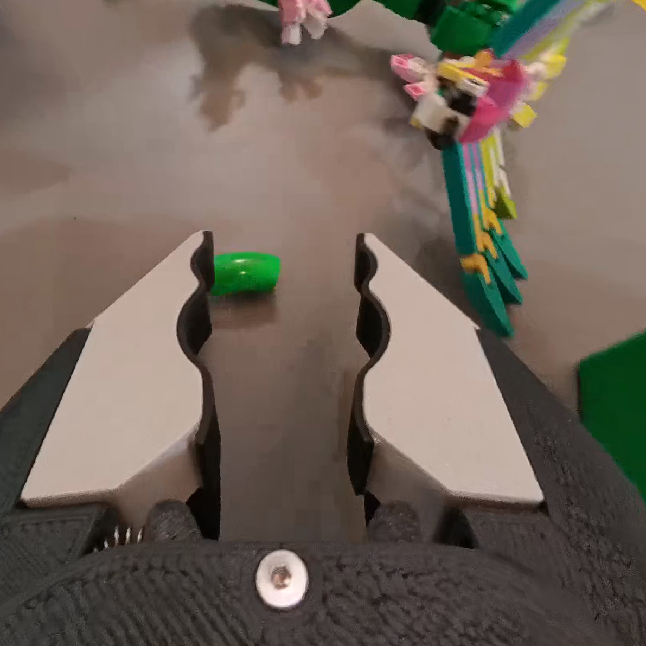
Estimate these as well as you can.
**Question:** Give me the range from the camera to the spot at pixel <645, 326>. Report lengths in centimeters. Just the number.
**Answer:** 21.8

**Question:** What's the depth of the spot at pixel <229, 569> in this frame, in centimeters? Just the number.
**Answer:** 5.4

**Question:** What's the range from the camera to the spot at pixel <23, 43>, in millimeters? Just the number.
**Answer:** 186

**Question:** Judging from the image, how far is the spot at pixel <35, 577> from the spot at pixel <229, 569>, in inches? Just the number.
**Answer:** 1.0

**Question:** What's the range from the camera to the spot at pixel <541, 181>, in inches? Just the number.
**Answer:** 9.2

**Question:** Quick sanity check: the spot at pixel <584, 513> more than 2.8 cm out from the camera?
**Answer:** yep

